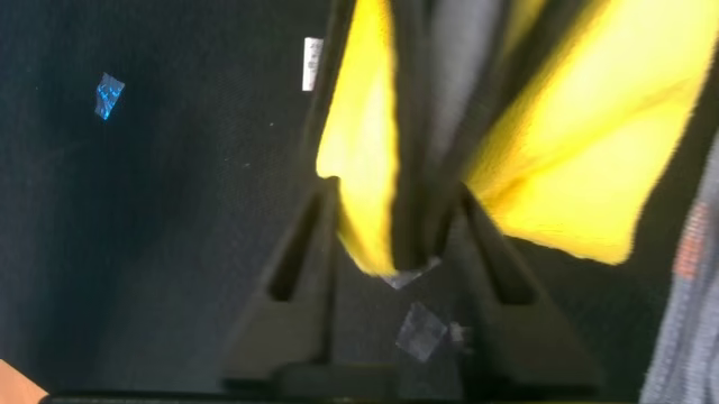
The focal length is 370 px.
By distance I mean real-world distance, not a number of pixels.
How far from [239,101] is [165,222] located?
0.09 meters

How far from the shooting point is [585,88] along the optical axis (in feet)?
0.38

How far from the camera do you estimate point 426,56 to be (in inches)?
4.67

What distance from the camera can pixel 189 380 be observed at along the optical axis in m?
0.23

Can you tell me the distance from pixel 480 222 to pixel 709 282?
0.10 metres

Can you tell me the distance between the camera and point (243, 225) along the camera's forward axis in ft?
0.68

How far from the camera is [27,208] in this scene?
25.0 cm

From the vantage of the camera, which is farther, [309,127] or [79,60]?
[79,60]

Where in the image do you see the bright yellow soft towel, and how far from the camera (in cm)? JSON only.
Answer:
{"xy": [584, 146], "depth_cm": 12.3}

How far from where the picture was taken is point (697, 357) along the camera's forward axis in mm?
144

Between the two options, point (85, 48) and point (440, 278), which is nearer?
point (440, 278)

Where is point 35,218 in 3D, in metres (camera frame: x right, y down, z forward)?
(-0.222, 0.008, 0.249)

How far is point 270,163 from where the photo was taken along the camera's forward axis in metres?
0.20

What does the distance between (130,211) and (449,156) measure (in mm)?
202

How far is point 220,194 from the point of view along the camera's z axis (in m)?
0.21

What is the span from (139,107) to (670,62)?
25.1cm

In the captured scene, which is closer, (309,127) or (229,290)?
(309,127)

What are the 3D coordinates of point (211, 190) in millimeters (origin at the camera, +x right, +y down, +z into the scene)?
(-83, -9, 209)
